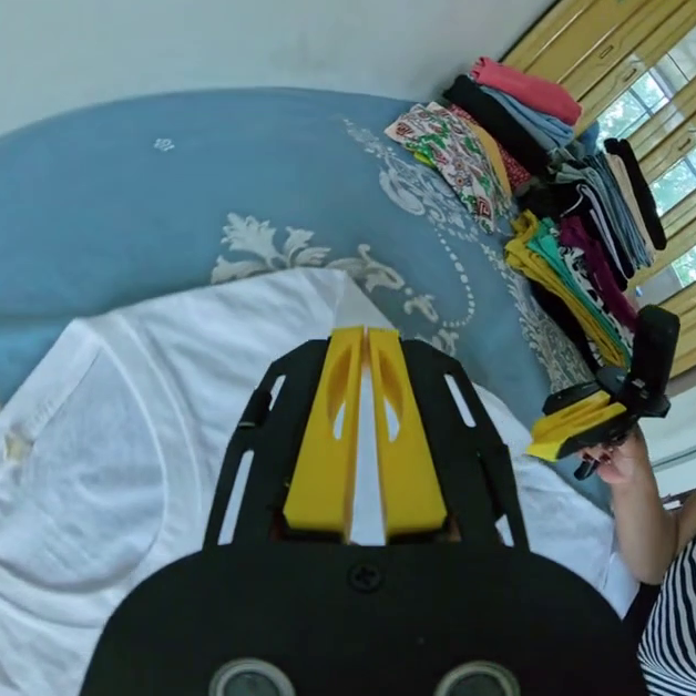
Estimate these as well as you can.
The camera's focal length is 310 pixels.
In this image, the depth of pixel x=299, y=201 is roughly 37.0 cm.
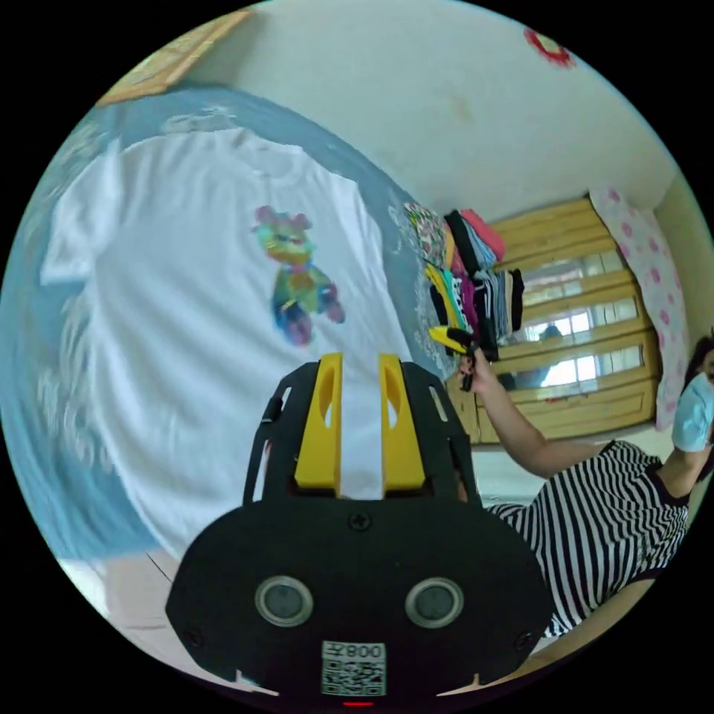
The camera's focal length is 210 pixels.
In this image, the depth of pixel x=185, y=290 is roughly 22.3 cm.
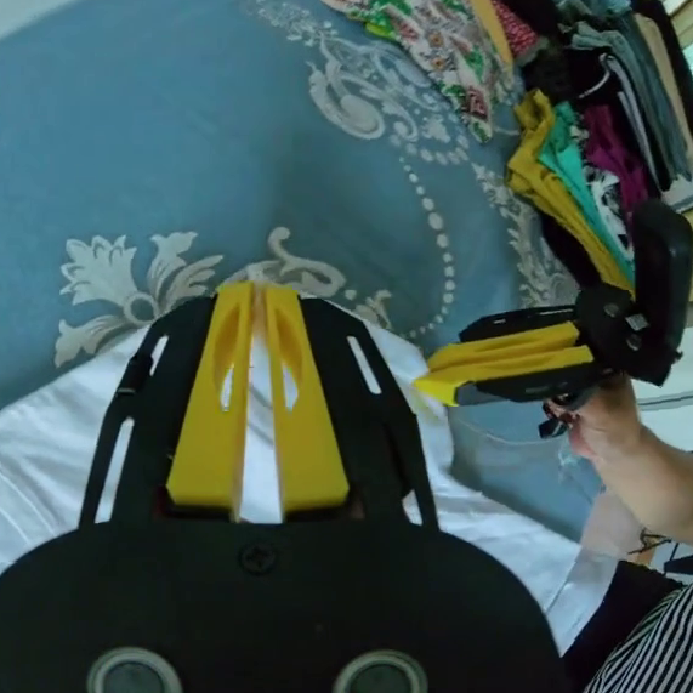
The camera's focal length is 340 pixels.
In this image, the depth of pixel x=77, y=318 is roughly 18.8 cm.
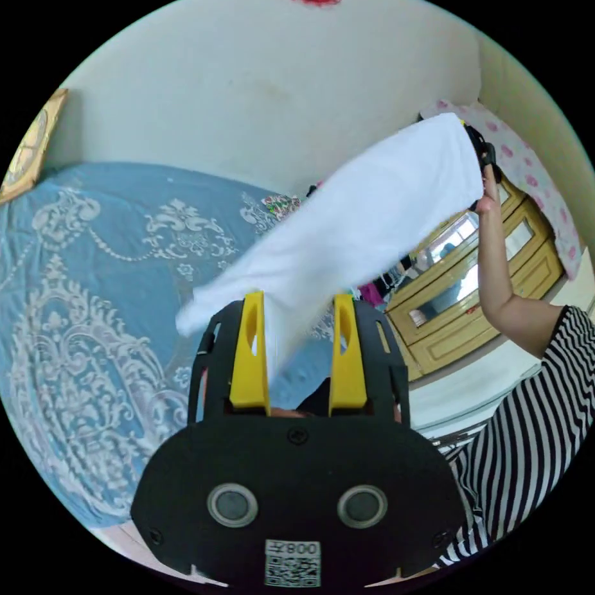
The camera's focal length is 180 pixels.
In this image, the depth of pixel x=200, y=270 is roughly 45.7 cm.
